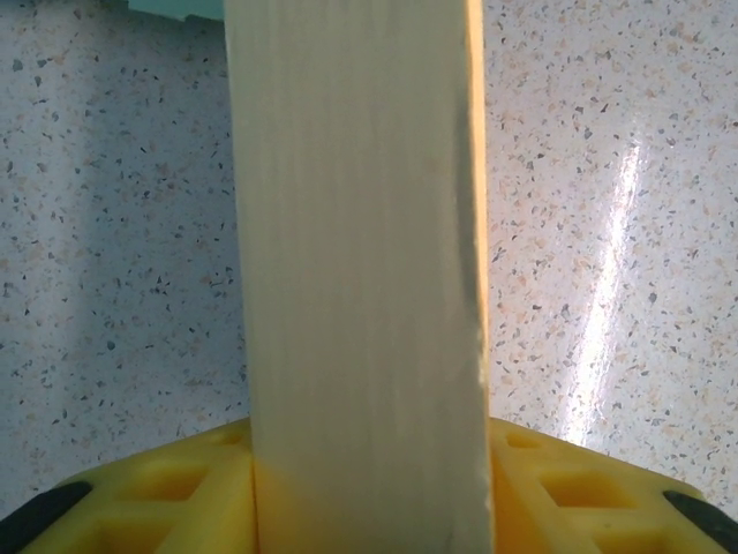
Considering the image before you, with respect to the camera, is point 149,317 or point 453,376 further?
point 149,317

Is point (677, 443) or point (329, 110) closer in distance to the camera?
point (329, 110)

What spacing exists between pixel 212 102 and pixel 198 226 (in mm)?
48

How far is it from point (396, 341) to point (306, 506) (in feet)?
0.098

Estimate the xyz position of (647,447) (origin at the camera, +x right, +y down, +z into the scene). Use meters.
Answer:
(0.114, 0.070, 0.182)

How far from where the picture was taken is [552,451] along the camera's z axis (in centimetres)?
7.4

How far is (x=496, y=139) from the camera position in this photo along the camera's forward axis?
0.175 m

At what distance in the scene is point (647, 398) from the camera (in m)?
0.181

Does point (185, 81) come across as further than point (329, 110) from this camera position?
Yes

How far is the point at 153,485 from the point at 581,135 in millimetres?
182

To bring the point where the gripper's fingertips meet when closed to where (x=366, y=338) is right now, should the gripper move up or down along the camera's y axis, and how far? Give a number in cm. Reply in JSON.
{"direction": "up", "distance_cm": 2.5}

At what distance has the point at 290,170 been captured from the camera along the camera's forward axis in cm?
6.8

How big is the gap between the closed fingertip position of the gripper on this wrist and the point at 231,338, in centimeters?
9.8

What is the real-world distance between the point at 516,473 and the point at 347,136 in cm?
5.6

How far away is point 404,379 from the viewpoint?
0.066 metres

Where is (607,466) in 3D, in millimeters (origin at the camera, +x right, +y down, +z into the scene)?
(37, 30, 69)

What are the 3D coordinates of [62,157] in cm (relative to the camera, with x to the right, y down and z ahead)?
(-11.6, -4.5, 16.8)

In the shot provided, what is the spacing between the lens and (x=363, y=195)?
0.066 meters

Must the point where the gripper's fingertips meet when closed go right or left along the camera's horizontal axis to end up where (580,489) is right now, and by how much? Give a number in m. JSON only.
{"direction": "right", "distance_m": 0.032}

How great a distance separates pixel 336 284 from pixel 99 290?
14.2 cm

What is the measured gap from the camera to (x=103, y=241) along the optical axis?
6.69 inches

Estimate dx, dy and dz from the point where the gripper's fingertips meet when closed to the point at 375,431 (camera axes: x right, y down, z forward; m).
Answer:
(0.000, -0.011, -0.026)

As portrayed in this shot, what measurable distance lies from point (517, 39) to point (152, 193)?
0.153m

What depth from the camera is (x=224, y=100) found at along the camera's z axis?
0.558 feet

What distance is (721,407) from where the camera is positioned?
183mm
